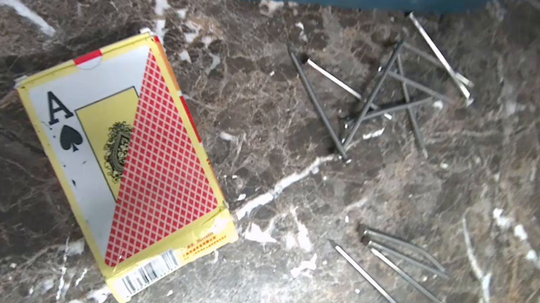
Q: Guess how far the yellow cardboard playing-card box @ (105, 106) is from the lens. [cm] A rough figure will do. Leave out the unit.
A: 16
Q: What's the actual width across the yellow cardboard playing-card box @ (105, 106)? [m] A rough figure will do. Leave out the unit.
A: 0.06
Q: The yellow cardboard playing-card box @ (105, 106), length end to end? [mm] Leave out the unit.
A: 104
